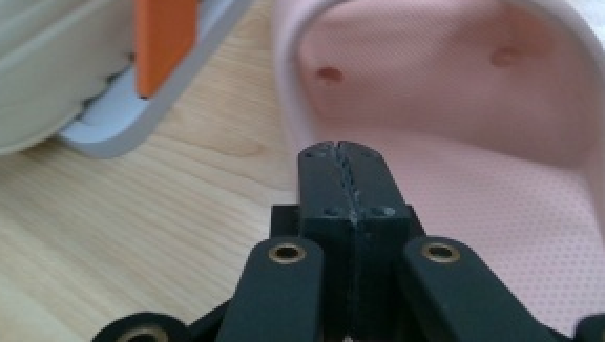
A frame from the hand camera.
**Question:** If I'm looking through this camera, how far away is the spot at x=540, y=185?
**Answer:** 0.158 metres

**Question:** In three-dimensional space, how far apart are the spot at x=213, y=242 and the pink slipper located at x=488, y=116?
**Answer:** 0.115 metres

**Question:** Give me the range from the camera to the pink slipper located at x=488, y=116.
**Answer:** 0.174 metres

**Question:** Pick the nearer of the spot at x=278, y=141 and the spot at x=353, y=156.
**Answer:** the spot at x=353, y=156

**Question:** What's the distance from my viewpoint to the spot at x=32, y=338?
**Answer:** 0.169 metres

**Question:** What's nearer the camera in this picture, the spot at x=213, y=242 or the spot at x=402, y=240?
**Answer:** the spot at x=402, y=240

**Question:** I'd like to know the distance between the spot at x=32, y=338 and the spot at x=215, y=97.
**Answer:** 0.120 metres

